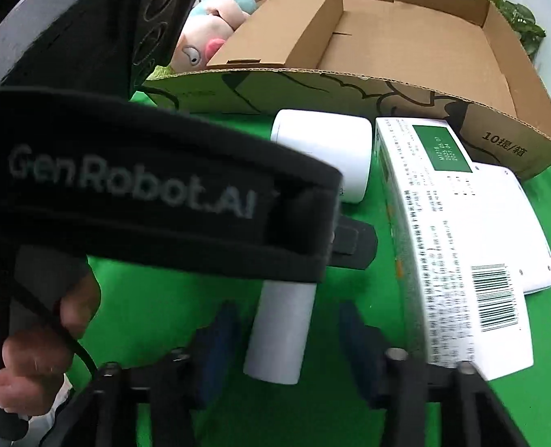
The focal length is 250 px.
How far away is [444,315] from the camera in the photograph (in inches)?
3.02

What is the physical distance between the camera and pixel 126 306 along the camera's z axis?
0.475 ft

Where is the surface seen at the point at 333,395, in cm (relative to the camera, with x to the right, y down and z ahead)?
(2.9, 9.0, 10.6)

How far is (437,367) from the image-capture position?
66 mm

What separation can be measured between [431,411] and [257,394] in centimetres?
9.9

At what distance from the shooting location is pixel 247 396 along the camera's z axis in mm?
113

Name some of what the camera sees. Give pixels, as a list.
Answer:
- plush toy [210,27]
- black strap [132,185]

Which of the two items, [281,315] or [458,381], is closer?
[458,381]

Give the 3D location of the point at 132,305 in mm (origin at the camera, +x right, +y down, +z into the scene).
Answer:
(-99, 54, 145)

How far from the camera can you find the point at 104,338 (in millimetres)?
134

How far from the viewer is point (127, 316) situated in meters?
0.141

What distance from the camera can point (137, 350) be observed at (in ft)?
0.421

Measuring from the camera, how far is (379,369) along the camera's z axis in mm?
69

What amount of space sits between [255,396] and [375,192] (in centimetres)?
14.0

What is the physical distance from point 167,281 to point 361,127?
0.146 m

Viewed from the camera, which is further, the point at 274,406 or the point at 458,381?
the point at 274,406
